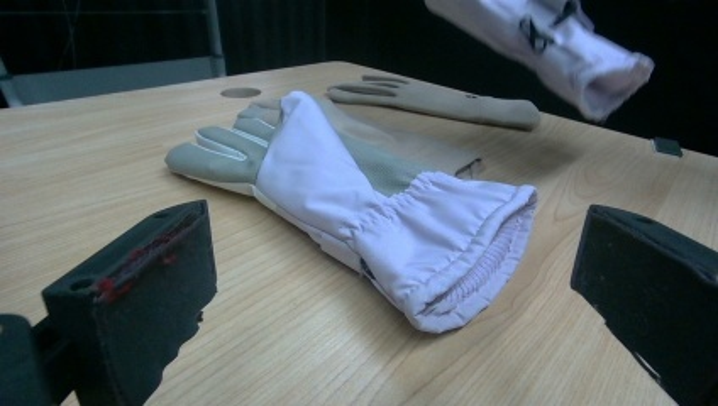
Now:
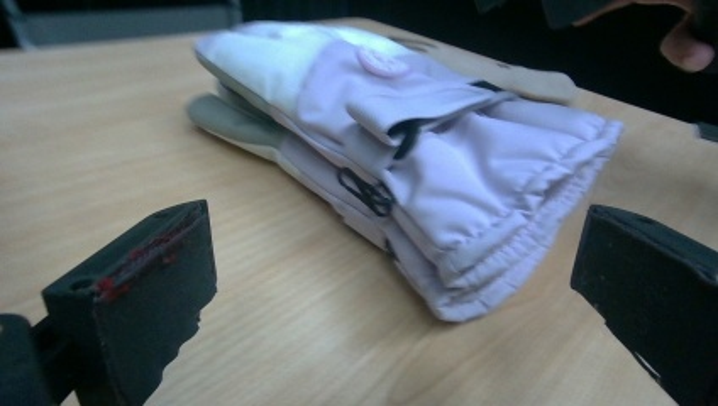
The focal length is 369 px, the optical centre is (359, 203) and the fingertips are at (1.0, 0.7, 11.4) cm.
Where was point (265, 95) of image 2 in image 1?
[244, 136]
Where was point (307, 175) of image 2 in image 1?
[284, 208]
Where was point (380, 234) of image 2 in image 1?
[355, 255]
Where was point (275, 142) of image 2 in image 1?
[253, 179]
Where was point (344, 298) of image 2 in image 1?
[328, 316]
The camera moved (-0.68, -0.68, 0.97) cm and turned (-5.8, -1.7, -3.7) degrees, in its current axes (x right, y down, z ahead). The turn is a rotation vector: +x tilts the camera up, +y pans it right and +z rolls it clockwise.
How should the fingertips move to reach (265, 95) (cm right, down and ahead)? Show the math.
Match in image 1: (244, 136)
Lens distortion: small
With the camera's turn undone = (244, 136) rotated by (5.8, 1.7, 3.7) degrees = (259, 90)
Parallax in x = 259 - 265 = -6 px, too small to triangulate
Estimated depth ≈ 19.7 cm
Right of the camera = (x - centre x) · depth / focal length = (265 - 359) · 19.7 / 369 = -5.0 cm
Down from the camera = (y - centre y) · depth / focal length = (95 - 203) · 19.7 / 369 = -5.8 cm
Offset = (right, down, depth) - fingertips = (-5.0, -5.8, 19.7) - (1.0, 0.7, 11.4) = (-6.0, -6.5, 8.3) cm
Between the fingers? no
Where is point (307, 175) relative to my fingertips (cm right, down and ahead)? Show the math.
Match in image 1: (284, 208)
Lens distortion: small, but there's too little parallax to triangulate reliably
Estimated depth ≈ 20.2 cm
Right of the camera = (x - centre x) · depth / focal length = (307 - 359) · 20.2 / 369 = -2.8 cm
Down from the camera = (y - centre y) · depth / focal length = (175 - 203) · 20.2 / 369 = -1.5 cm
Offset = (right, down, depth) - fingertips = (-2.8, -1.5, 20.2) - (1.0, 0.7, 11.4) = (-3.8, -2.2, 8.8) cm
Between the fingers? no
